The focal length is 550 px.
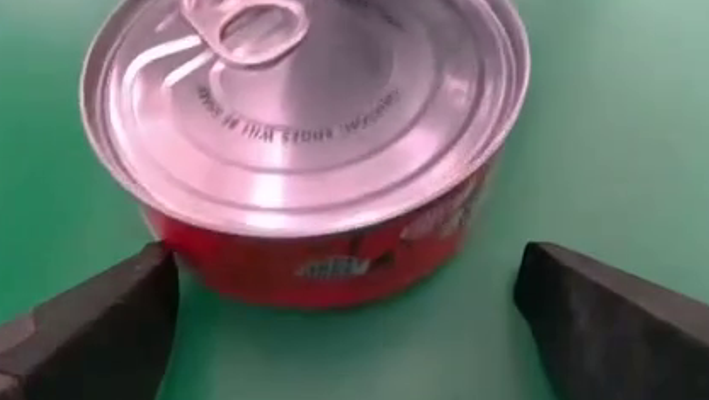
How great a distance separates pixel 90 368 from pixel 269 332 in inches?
1.41

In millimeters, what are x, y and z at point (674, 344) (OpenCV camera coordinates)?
(40, 18, 74)

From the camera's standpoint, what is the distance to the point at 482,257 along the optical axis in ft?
0.352

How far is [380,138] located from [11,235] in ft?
0.271

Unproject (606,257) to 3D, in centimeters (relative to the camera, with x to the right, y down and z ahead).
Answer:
(4.6, 1.1, 10.7)

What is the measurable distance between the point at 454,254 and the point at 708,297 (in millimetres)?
45

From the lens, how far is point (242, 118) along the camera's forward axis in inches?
3.58

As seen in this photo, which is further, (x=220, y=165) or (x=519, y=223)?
(x=519, y=223)

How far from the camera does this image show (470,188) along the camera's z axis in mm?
91

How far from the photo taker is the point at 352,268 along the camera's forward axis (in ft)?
0.298

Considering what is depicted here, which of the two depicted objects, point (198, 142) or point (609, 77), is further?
point (609, 77)

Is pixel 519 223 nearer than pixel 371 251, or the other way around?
pixel 371 251

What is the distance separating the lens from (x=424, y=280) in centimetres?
10.5

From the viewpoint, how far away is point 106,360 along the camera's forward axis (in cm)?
7.4

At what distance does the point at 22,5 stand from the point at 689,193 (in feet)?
0.578

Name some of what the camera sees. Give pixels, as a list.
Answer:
- silver ring-pull lid (301,96)

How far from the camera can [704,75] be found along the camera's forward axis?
13.1cm

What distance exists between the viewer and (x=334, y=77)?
0.095 m
